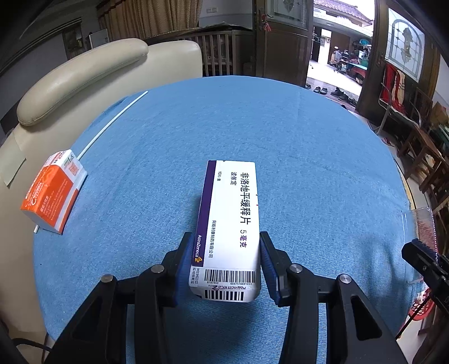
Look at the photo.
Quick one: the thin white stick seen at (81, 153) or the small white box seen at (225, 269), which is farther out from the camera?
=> thin white stick
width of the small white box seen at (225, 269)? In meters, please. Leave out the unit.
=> 0.044
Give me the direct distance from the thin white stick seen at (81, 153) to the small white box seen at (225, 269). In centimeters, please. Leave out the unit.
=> 42.3
